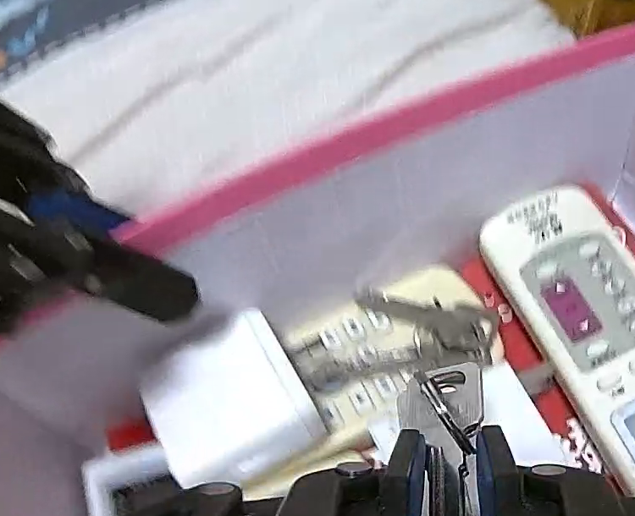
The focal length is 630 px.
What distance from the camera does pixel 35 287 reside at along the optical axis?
0.145m

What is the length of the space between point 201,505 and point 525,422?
5.94 inches

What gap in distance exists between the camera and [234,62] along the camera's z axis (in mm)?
423

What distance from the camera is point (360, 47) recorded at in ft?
1.325

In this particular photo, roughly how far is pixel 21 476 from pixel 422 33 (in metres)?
0.352

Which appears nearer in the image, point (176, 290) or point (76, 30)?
point (176, 290)

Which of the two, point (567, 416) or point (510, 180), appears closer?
point (567, 416)

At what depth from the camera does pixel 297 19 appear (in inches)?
17.26

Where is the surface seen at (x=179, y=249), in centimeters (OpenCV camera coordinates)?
(-4.7, -0.3, 21.2)

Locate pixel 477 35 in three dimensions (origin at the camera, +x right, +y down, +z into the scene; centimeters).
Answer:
(10.1, -15.1, 39.7)

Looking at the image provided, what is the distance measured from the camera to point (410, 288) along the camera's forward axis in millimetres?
261

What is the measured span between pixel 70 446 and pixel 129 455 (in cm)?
2.9

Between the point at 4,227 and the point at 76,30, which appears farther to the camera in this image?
the point at 76,30

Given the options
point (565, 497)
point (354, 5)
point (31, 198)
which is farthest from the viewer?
point (354, 5)

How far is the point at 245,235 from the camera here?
22.0 centimetres

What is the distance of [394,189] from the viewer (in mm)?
232

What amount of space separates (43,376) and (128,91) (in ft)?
0.884

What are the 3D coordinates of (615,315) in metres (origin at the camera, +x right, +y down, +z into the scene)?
(0.113, 0.021, 0.223)

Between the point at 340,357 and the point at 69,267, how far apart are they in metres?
0.120

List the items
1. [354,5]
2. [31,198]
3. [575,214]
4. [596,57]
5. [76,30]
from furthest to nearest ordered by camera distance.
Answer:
[76,30]
[354,5]
[575,214]
[596,57]
[31,198]

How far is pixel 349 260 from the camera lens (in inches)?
9.79

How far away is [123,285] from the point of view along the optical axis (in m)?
0.180

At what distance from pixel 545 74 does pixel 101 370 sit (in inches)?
7.80
